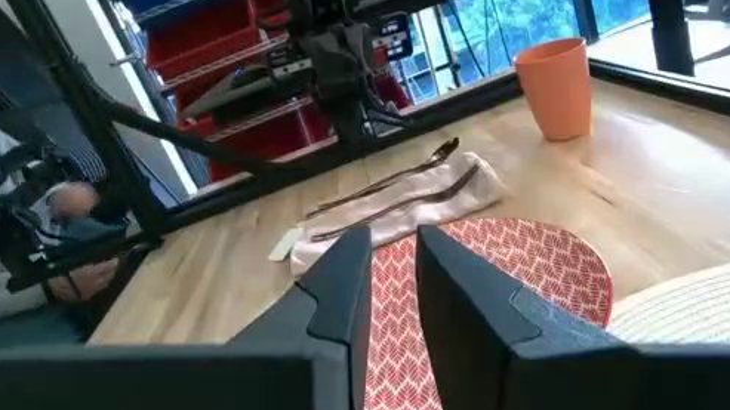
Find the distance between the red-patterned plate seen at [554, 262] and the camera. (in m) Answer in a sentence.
The distance between the lens and the red-patterned plate seen at [554, 262] is 0.351 m.
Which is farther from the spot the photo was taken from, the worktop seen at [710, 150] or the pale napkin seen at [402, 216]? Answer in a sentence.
Comparing the pale napkin seen at [402, 216] and the worktop seen at [710, 150], the more distant object is the pale napkin.
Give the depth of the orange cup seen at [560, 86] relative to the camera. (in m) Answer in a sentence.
The orange cup seen at [560, 86] sits 0.522 m from the camera.
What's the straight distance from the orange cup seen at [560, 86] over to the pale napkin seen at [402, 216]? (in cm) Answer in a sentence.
In the real scene, the orange cup seen at [560, 86] and the pale napkin seen at [402, 216] are separated by 22.4 cm, point to point.
